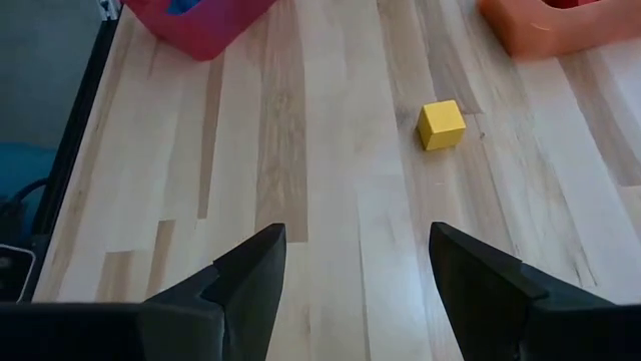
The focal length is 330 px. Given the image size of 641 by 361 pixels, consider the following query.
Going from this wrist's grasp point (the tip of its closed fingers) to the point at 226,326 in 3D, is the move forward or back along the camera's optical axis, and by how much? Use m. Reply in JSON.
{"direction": "back", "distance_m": 0.049}

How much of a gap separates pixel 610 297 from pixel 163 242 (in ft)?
1.17

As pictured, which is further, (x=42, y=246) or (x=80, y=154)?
(x=80, y=154)

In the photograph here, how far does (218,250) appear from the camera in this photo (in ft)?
0.90

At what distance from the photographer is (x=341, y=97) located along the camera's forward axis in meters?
0.33

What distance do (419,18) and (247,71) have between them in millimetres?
204

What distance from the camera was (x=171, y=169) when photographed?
30.8 centimetres

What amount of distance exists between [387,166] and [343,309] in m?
0.13

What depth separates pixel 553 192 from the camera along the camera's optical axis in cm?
27.4

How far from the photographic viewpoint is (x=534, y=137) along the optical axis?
0.30 meters

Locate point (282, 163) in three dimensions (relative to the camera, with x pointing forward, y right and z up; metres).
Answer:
(0.303, -0.039, 0.016)

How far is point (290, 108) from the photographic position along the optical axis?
1.076 ft

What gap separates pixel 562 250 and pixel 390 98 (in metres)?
0.20

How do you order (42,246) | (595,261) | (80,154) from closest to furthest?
(595,261), (42,246), (80,154)

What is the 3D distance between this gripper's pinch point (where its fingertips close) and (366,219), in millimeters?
169

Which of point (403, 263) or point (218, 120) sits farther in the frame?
point (218, 120)

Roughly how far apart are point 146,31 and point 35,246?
10.43 inches

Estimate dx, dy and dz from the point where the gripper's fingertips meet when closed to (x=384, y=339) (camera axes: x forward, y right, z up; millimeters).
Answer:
(128, 33, -97)

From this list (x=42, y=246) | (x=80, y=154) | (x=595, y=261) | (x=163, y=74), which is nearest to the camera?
(x=595, y=261)

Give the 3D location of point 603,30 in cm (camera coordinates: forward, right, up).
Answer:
(31.0, 26.9, 14.6)

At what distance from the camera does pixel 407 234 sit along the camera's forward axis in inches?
10.56

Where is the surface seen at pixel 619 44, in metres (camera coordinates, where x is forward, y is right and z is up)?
(0.334, 0.306, 0.143)

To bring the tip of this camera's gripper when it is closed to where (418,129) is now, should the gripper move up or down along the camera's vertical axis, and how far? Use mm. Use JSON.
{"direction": "up", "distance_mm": 68}

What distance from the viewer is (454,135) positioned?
0.28m

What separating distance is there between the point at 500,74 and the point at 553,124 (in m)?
0.07

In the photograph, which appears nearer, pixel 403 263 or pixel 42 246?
pixel 403 263

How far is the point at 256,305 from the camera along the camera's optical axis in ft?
0.25
